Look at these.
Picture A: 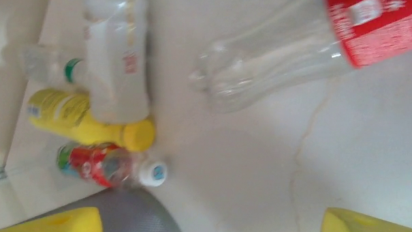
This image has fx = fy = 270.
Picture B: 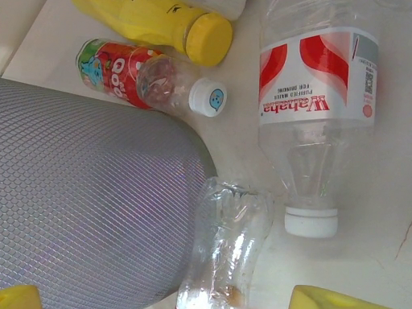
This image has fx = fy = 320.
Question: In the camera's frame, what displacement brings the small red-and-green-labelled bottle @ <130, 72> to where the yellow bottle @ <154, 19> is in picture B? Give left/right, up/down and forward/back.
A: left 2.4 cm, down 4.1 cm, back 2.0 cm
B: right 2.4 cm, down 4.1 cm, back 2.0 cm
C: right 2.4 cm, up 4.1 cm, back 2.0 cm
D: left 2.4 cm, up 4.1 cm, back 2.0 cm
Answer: C: right 2.4 cm, up 4.1 cm, back 2.0 cm

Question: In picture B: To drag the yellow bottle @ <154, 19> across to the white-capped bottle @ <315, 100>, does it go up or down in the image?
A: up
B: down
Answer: B: down

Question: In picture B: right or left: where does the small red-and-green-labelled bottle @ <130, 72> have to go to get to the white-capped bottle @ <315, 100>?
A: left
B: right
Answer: B: right

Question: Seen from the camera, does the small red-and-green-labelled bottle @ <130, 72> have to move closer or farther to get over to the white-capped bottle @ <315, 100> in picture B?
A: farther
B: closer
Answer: B: closer

